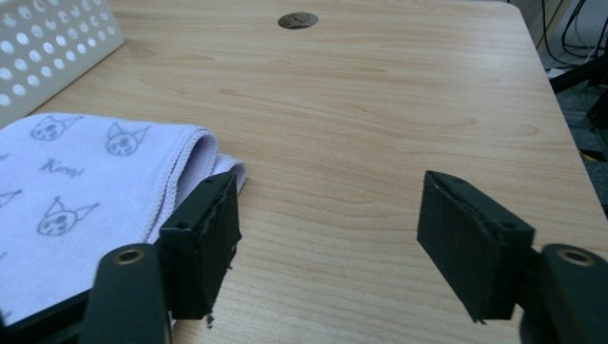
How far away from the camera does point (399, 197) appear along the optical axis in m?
0.19

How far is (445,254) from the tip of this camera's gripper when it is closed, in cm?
4.4

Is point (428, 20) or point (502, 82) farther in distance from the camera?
point (428, 20)

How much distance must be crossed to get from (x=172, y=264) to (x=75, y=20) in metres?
0.34

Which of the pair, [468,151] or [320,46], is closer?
[468,151]

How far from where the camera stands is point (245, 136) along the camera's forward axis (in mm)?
238

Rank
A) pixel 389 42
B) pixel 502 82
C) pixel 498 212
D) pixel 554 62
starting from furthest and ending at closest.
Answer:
pixel 554 62
pixel 389 42
pixel 502 82
pixel 498 212

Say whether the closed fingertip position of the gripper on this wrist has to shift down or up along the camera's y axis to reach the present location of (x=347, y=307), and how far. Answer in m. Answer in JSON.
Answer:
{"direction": "down", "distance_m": 0.059}

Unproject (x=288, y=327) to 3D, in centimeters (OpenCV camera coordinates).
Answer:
(-0.7, 7.3, 14.5)

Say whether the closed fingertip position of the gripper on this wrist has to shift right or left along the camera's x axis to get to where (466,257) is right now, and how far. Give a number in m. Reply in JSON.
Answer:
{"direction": "right", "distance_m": 0.031}

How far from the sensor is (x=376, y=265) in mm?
163

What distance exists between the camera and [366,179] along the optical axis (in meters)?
0.20

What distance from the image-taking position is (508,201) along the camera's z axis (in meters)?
0.18

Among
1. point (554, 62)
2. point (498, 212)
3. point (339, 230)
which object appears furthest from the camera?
point (554, 62)

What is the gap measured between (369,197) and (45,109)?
29.8cm

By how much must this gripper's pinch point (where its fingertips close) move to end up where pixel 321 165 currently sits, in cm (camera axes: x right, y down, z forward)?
(0.4, -1.1, 10.0)

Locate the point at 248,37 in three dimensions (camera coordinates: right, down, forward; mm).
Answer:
(-62, -151, 350)

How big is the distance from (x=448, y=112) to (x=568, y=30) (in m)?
1.49

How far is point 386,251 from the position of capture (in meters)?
0.17

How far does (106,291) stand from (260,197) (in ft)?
0.47

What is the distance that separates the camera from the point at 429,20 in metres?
0.35

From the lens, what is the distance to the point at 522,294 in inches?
2.66

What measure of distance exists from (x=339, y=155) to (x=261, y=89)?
10.8 cm

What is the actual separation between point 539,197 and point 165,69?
1.094 feet

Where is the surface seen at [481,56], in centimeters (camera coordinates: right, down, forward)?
(16.8, -10.9, 29.3)

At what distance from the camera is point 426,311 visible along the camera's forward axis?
5.74 inches

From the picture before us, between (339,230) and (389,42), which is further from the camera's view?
(389,42)
